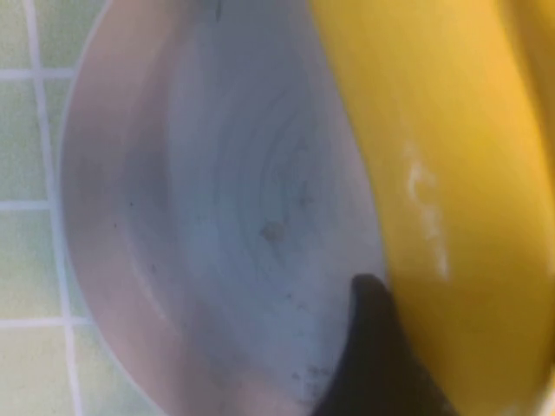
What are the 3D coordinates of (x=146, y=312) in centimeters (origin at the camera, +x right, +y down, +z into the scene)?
(-4.2, 3.1, 17.3)

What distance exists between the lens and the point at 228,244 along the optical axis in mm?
172

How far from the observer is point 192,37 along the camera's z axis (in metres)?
0.157

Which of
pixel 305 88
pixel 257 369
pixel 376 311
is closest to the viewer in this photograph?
pixel 376 311

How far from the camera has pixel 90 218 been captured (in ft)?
0.537

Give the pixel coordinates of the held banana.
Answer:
(434, 173)

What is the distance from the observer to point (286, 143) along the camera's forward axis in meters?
0.165

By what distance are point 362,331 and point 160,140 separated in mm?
99

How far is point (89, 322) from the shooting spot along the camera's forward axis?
7.07 inches

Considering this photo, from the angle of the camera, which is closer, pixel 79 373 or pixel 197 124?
pixel 197 124

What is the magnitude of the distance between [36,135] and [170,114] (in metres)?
0.043

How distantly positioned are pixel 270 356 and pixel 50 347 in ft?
0.247

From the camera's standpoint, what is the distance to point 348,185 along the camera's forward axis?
6.65 inches

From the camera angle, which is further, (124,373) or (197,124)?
(124,373)

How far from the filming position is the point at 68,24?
15.9 cm

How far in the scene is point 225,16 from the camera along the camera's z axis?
0.157 m

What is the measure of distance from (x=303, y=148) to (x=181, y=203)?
4.3cm

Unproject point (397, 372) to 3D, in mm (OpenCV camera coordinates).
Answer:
(18, 22, 76)
